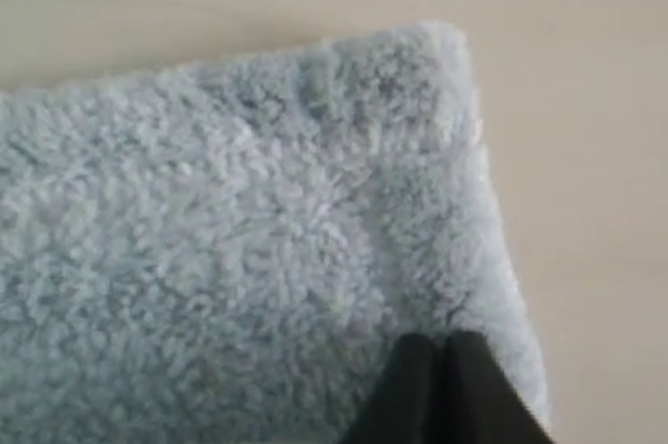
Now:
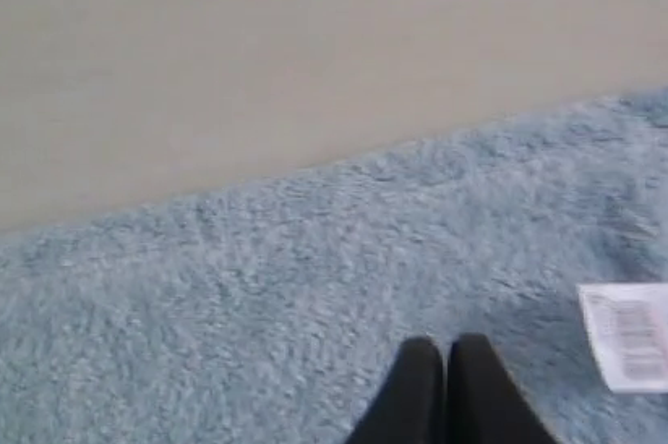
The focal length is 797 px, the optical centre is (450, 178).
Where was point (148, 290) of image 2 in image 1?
out of view
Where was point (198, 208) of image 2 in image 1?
out of view
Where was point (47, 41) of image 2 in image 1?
out of view
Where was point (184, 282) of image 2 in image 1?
out of view
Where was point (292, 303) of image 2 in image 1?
out of view
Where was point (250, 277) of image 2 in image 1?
out of view
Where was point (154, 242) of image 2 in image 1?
out of view
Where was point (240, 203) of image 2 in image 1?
out of view
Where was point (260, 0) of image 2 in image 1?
out of view
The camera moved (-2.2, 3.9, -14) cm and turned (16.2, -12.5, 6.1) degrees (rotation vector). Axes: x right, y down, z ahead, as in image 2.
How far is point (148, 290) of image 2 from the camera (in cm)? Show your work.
Same point in image 1: out of view, so can't triangulate
Estimated depth ≈ 27.5 cm
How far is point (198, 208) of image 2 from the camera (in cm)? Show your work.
Same point in image 1: out of view, so can't triangulate
Estimated depth ≈ 28.6 cm
